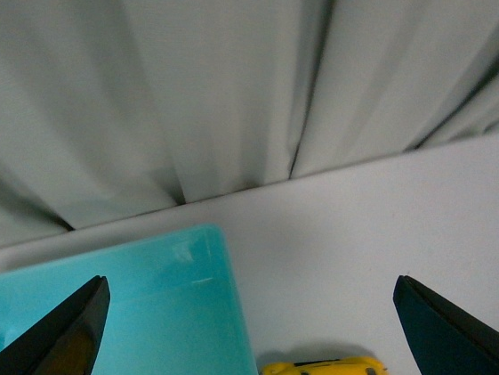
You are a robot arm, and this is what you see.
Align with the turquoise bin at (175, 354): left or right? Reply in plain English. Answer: My answer: left.
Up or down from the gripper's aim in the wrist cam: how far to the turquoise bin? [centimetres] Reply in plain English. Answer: Go 20.8 cm down.
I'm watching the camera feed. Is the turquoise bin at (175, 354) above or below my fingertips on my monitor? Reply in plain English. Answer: In the image, the turquoise bin at (175, 354) is below the fingertips.
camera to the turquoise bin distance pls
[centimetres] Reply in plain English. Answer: Somewhere near 32.0 cm.
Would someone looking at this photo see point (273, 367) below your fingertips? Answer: Yes.
